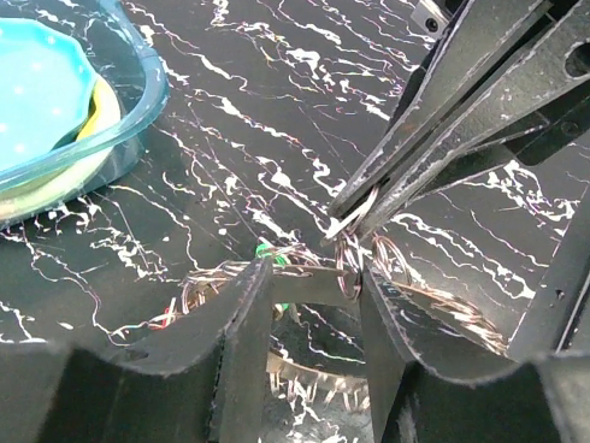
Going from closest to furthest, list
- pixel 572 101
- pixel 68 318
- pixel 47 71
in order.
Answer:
pixel 572 101 → pixel 68 318 → pixel 47 71

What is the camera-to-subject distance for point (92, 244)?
0.411 metres

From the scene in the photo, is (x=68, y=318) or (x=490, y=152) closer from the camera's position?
(x=490, y=152)

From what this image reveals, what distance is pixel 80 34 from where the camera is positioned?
50.4cm

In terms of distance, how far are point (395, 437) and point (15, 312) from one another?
1.227 feet

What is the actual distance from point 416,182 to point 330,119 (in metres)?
0.387

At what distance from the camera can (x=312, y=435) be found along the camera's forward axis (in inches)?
13.38

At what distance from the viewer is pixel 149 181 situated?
450 millimetres

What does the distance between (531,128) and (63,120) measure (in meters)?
0.402

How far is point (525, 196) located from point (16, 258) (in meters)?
0.477

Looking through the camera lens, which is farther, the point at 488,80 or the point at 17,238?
the point at 17,238

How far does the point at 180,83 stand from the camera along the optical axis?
52.2 cm

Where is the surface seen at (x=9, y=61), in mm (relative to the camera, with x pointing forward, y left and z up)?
(459, 272, 152)

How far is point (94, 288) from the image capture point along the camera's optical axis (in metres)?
0.390

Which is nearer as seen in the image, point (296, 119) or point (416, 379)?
point (416, 379)

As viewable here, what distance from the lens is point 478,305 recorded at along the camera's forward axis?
40.2 cm

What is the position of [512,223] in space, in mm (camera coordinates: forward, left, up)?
(451, -215, -2)

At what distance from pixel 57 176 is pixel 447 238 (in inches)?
13.52

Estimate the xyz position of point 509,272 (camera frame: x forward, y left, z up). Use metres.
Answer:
(0.421, -0.198, -0.047)

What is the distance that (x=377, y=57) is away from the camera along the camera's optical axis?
57.0 centimetres

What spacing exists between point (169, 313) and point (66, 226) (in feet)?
0.420

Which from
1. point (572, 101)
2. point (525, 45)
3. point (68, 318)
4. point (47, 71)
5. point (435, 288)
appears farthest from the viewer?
point (47, 71)

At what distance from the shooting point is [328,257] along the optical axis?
418 millimetres
